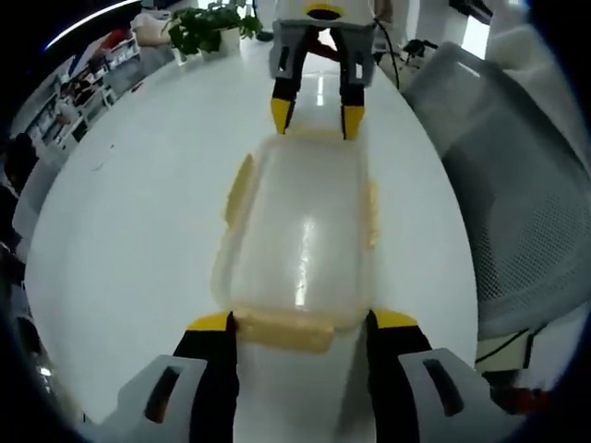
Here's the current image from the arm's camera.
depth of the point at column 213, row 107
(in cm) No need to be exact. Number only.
27
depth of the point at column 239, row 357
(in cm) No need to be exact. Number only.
11
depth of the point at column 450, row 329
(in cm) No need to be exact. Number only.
11
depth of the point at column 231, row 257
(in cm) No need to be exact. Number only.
14
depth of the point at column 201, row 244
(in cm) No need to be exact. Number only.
15
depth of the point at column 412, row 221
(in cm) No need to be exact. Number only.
16
